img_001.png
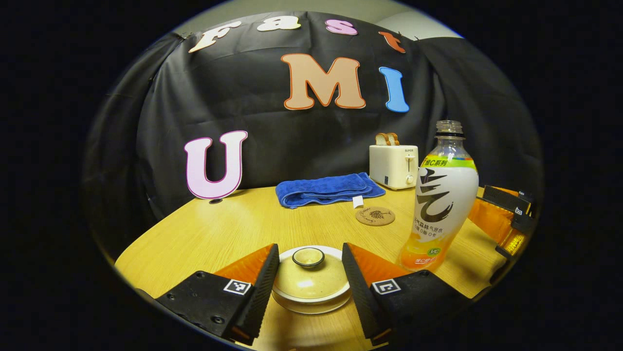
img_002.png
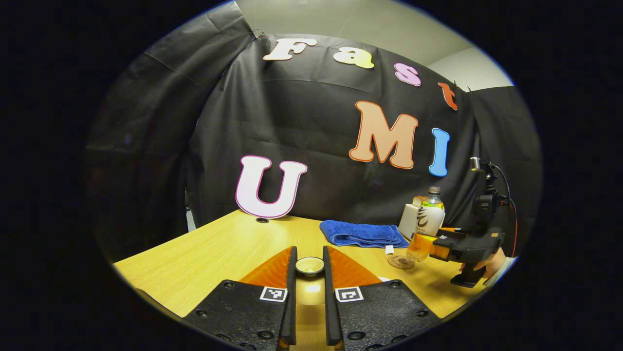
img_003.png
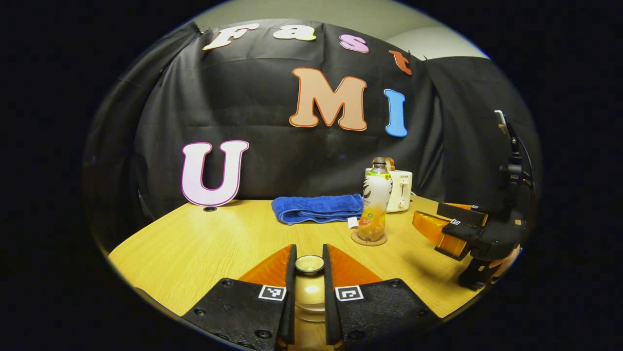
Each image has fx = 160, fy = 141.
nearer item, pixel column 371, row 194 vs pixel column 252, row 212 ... pixel column 371, row 194
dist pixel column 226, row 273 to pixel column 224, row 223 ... 22.9 cm
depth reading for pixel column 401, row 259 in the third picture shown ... 21.4 cm
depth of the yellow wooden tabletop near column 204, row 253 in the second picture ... 24.5 cm
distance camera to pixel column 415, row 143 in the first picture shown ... 57.1 cm
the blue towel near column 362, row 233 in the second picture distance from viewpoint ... 50.2 cm
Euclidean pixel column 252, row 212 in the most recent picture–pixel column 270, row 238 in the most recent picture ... 19.3 cm
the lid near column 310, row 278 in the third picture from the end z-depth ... 10.4 cm
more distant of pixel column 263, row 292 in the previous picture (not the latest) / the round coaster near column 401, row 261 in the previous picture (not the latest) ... the round coaster near column 401, row 261 in the previous picture (not the latest)
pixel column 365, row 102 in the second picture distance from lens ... 60.8 cm
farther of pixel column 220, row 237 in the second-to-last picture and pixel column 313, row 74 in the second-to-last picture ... pixel column 313, row 74 in the second-to-last picture
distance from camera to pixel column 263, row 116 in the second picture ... 65.0 cm
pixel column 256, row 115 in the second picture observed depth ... 64.5 cm
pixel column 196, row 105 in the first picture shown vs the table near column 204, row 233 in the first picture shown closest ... the table near column 204, row 233 in the first picture shown
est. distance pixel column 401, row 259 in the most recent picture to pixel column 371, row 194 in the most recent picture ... 15.7 cm
